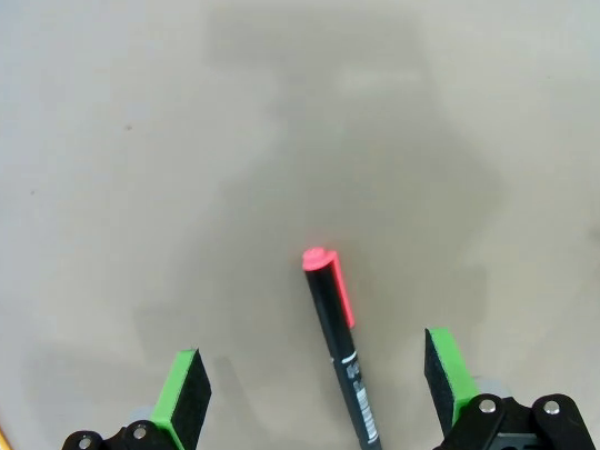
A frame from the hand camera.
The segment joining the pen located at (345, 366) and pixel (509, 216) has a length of 9.4 cm.
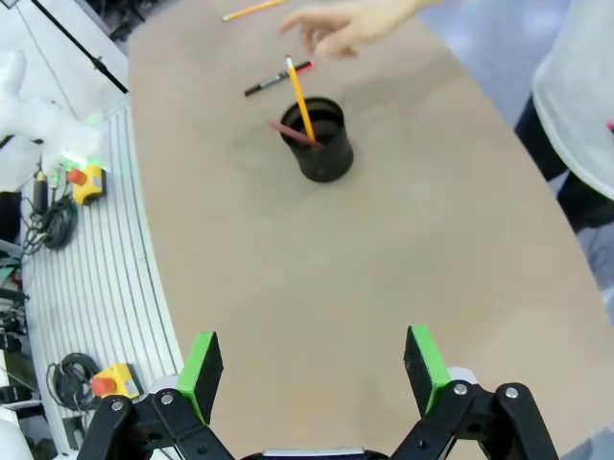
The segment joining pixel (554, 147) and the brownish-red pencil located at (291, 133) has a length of 51.6 cm.
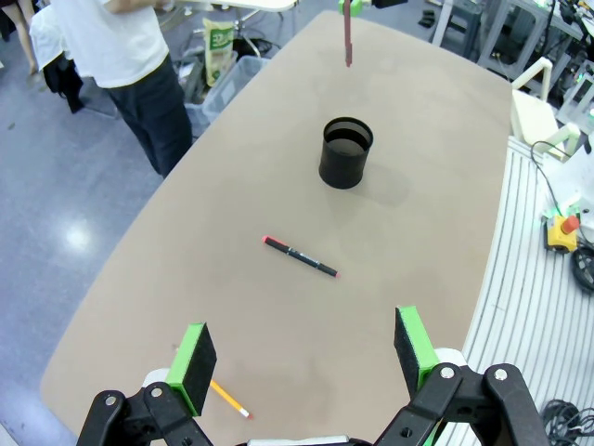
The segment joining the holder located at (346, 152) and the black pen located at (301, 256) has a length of 19.6 cm.
